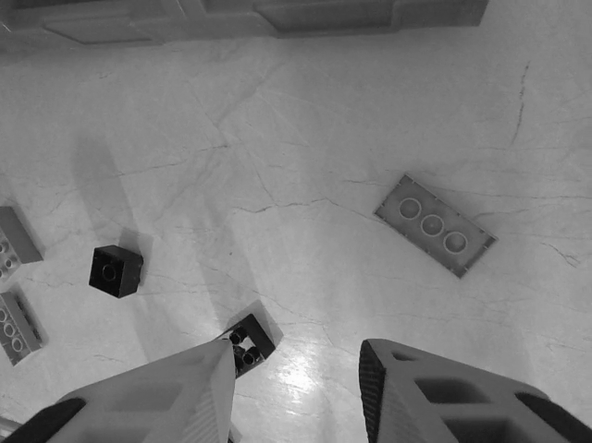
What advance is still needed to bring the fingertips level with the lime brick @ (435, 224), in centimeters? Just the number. 12.3
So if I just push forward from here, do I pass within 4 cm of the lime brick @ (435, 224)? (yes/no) No.
